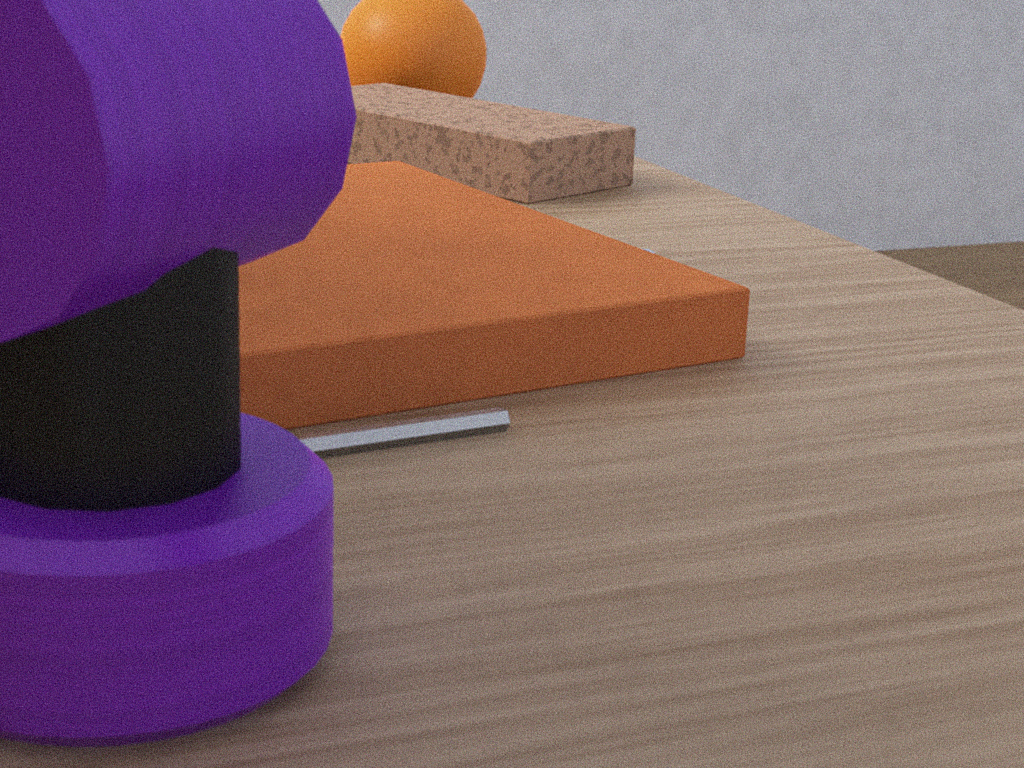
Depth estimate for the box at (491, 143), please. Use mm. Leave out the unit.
681
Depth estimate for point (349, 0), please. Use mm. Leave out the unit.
3765
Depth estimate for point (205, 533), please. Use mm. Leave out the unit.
260
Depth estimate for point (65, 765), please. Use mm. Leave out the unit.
259
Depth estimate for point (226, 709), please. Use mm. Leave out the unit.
267
